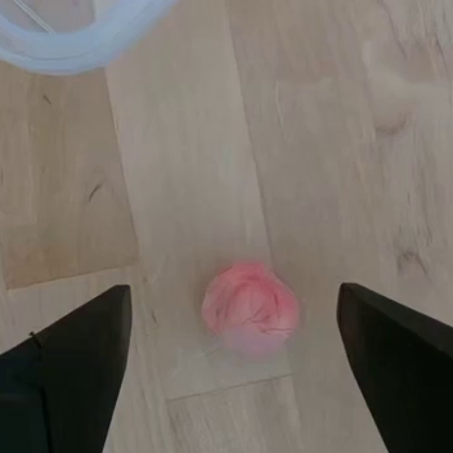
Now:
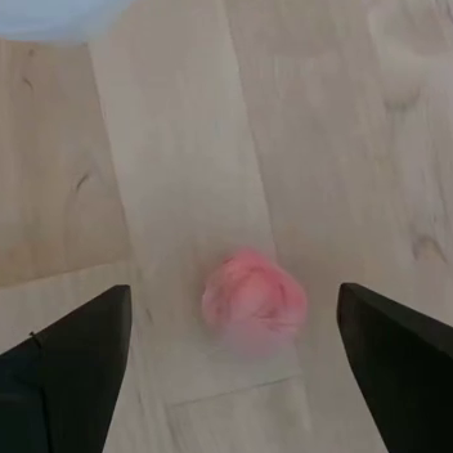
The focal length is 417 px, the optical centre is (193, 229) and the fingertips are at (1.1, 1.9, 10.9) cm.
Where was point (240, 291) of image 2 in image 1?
[237, 297]
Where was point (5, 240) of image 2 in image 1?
[23, 243]
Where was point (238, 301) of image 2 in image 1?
[236, 307]
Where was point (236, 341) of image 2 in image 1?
[233, 343]
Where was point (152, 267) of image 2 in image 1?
[157, 272]
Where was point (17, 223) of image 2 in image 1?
[34, 228]
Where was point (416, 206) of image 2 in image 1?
[401, 223]
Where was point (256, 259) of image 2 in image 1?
[253, 268]
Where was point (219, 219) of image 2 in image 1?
[220, 230]
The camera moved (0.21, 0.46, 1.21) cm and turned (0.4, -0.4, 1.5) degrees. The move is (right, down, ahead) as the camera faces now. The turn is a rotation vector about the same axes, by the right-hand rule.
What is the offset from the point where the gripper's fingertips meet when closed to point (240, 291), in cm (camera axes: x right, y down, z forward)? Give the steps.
Same point in image 1: (237, 297)
Lens distortion: small
Corrected for the turn = (237, 297) rotated by (-0.4, 0.4, -1.5) degrees = (242, 299)
Shift in y = 299 − 291 = 8 px, too small to triangulate
Depth by eye ≈ 12.3 cm
Right of the camera = (x − centre x) × depth / focal length = (240 − 193) × 12.3 / 417 = 1.4 cm
Down from the camera = (y − centre y) × depth / focal length = (291 − 229) × 12.3 / 417 = 1.8 cm
Offset = (right, down, depth) − fingertips = (1.4, 1.8, 12.3) − (1.1, 1.9, 10.9) = (0.3, -0.1, 1.4) cm
Between the fingers? maybe
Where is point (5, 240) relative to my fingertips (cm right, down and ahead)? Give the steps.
Same point in image 1: (23, 243)
Lens distortion: small
Corrected for the turn = (23, 243) rotated by (-0.4, 0.4, -1.5) degrees = (27, 250)
Shift in x = 27 − 5 = 22 px
Pixels from centre = 27 − 193 = -166 px
Depth = (focal length × move right − pixels from centre × move ahead) / shift = (417 × 0.21 − (-166) × 1.21) / 22 = (87.57 − (-200.86)) / 22 = 288.43 / 22 = 13.1 cm
Right of the camera = (x − centre x) × depth / focal length = (5 − 193) × 13.1 / 417 = -5.9 cm
Down from the camera = (y − centre y) × depth / focal length = (240 − 229) × 13.1 / 417 = 0.3 cm
Offset = (right, down, depth) − fingertips = (-5.9, 0.3, 13.1) − (1.1, 1.9, 10.9) = (-7.0, -1.6, 2.2) cm
Between the fingers? no
